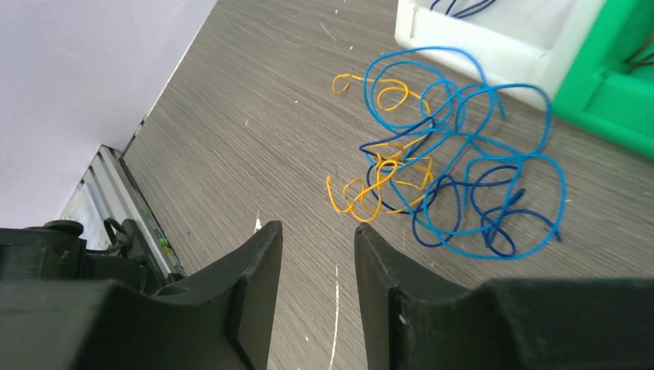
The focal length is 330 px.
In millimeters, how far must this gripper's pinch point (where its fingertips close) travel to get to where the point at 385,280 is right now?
69

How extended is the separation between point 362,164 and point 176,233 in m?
0.245

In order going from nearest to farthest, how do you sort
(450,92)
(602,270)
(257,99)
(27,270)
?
1. (602,270)
2. (450,92)
3. (27,270)
4. (257,99)

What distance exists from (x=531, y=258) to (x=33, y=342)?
0.717 ft

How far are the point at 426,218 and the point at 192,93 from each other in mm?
372

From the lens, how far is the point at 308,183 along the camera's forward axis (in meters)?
0.299

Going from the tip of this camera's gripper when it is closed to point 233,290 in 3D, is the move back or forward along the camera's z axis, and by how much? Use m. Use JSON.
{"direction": "back", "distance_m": 0.076}

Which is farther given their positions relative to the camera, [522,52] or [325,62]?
[325,62]

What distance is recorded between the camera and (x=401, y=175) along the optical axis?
25.0 centimetres

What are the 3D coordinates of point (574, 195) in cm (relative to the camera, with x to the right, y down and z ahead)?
(14.2, 0.4, 18.7)

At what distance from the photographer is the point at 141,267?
0.375m

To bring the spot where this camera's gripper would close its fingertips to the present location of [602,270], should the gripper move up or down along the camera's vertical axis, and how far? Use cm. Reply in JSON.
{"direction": "down", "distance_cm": 2.5}

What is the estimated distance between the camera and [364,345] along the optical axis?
0.758 feet

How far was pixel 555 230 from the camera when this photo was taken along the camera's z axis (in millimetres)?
187

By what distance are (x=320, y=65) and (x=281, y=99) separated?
5.4 cm

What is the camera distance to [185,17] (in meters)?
0.561

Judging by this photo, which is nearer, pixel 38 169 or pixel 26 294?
pixel 26 294

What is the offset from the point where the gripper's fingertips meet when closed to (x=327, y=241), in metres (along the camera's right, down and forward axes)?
(0.007, 0.025, 0.122)

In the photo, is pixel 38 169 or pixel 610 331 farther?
pixel 38 169

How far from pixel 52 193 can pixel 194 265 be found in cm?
40.2

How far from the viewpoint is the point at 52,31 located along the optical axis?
0.465m

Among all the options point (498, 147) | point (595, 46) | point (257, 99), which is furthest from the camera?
point (257, 99)

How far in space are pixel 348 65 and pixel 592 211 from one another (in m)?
0.221

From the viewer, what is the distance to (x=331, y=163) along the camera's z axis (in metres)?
0.291

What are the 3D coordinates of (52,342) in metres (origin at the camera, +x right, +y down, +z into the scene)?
(-0.025, 0.014, 0.031)

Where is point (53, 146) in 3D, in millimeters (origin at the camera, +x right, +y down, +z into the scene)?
(-439, -69, 537)

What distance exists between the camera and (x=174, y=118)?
466 millimetres
